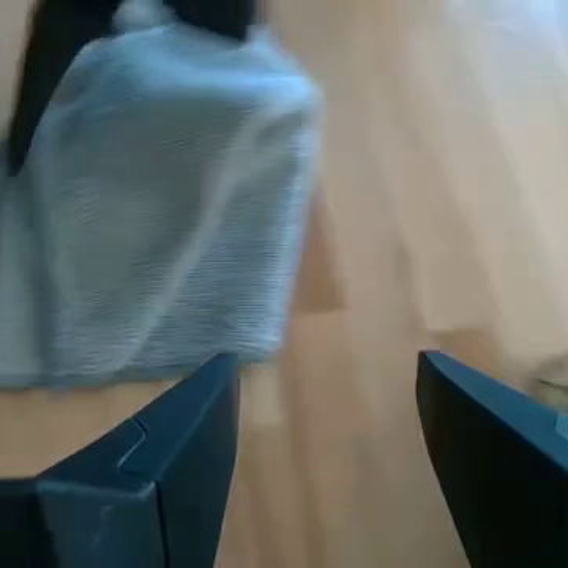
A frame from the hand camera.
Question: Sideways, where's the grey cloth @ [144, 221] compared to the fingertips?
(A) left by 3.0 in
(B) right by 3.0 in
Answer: A

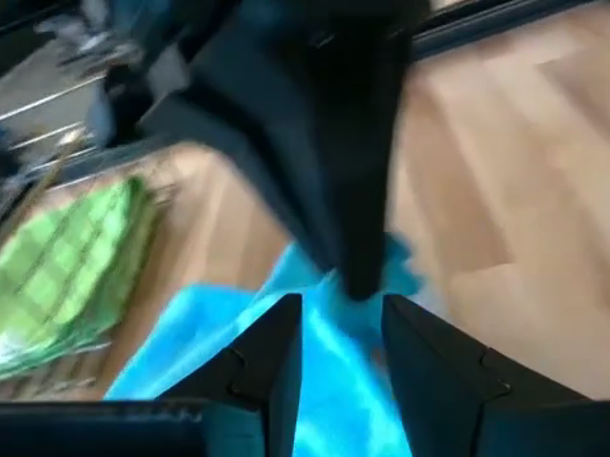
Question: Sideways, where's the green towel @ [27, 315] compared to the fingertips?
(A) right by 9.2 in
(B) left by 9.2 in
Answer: B

